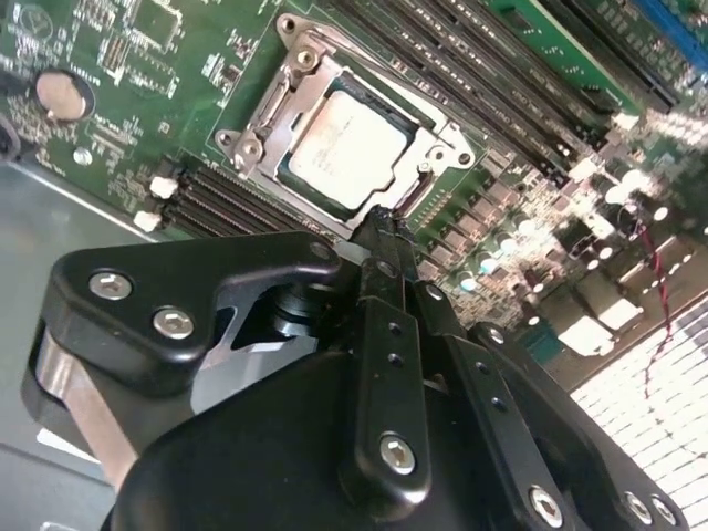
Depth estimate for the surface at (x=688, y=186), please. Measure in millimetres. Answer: Depth: 205 mm.
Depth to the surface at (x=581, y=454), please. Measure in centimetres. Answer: Around 8.8 cm.
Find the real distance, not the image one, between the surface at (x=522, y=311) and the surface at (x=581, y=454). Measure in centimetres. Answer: Approximately 16.4 cm.
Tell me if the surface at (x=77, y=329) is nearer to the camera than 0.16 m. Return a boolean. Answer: true
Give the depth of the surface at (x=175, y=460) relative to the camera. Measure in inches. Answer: 2.2 in.
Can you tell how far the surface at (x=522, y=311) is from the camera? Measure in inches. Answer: Estimated at 9.6 in.
